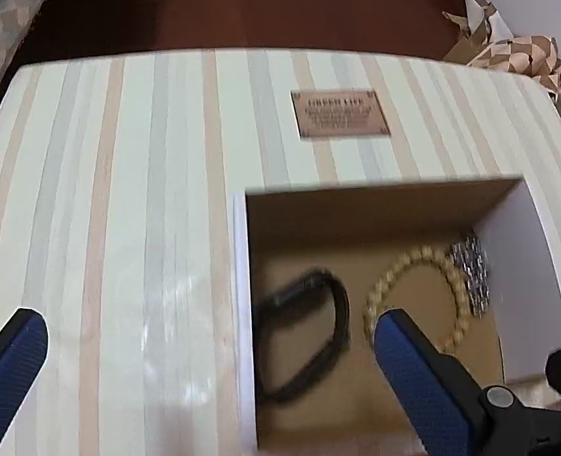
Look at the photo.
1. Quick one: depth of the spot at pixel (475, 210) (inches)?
I'd say 10 inches.
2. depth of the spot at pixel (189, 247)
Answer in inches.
Close to 10 inches.
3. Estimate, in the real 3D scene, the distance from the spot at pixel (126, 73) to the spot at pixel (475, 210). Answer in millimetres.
~297 millimetres
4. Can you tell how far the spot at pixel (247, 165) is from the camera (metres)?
0.28 metres from the camera.
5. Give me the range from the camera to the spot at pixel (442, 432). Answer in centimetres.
Somewhere near 8 centimetres.
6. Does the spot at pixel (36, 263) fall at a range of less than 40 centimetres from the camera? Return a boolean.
True
